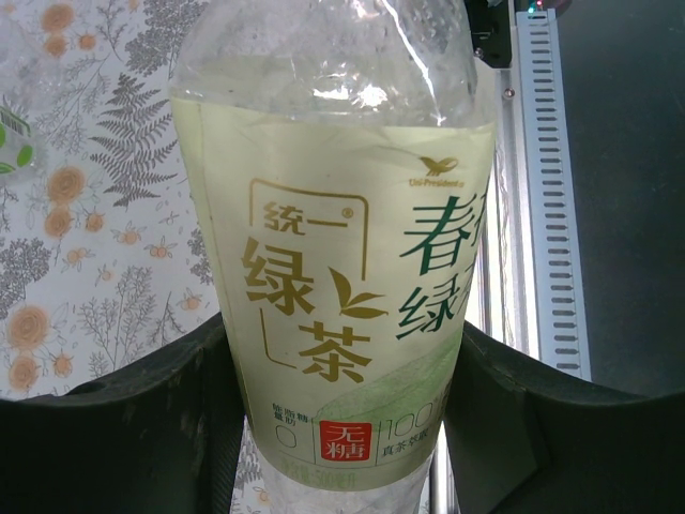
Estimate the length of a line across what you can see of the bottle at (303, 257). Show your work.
Real span ≈ 5.1 cm
Endpoints: (209, 257), (474, 257)
Span in the image = 474 - 209 = 265 px
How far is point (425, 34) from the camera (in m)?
0.065
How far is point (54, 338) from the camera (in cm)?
39.3
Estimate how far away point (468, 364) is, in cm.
9.7
